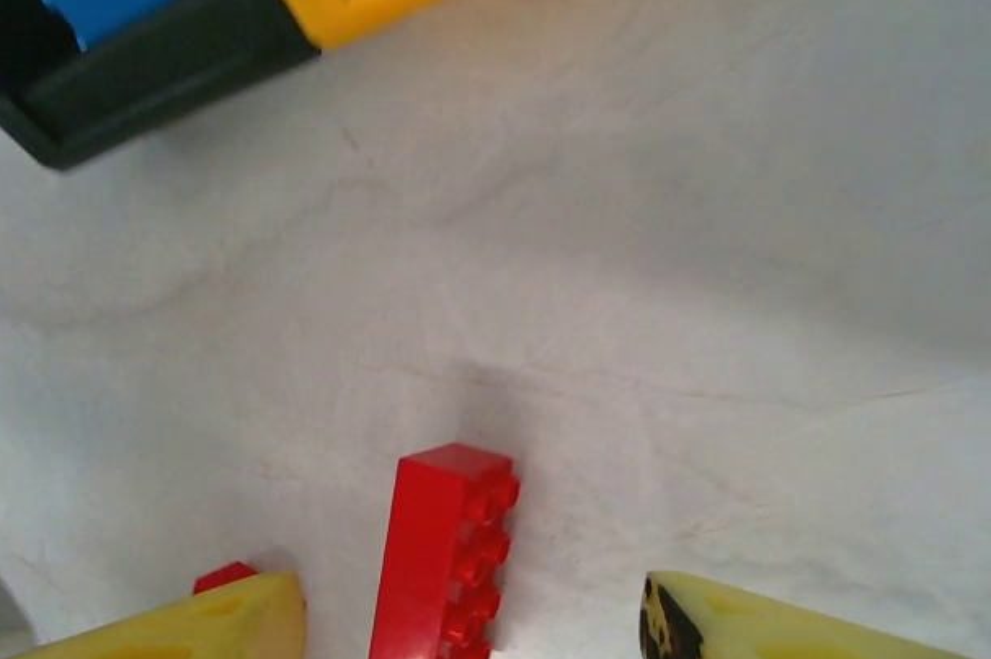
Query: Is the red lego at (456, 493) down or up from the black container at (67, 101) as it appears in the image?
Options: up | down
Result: down
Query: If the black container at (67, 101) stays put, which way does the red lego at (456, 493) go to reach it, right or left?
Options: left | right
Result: left
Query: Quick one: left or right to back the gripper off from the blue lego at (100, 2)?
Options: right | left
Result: right
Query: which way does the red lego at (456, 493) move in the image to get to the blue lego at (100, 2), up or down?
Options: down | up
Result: up
